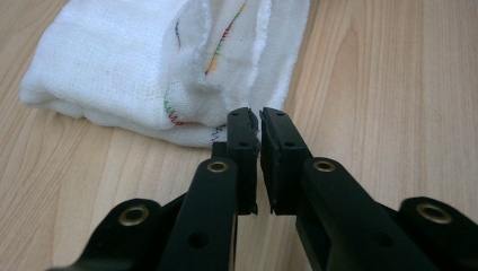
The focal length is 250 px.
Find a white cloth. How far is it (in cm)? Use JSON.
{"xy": [147, 66], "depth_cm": 11.7}
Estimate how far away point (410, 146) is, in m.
0.116
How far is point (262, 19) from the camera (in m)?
0.123
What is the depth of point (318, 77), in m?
0.137
